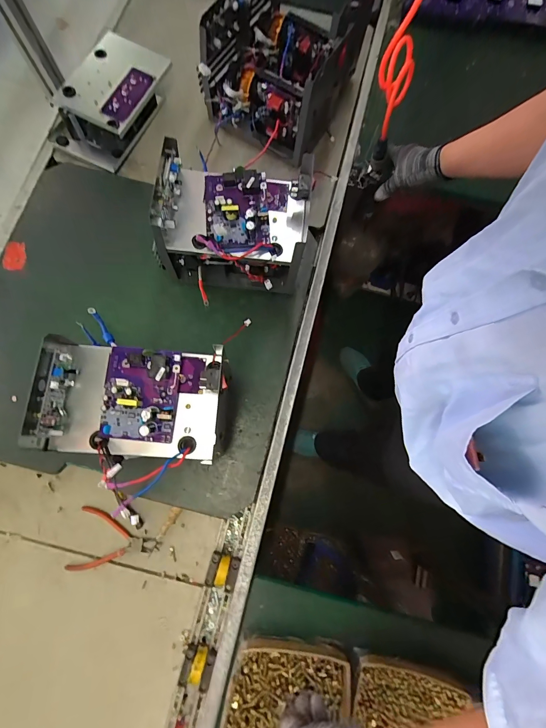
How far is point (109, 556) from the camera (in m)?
0.61
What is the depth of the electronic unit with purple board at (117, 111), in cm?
68.1
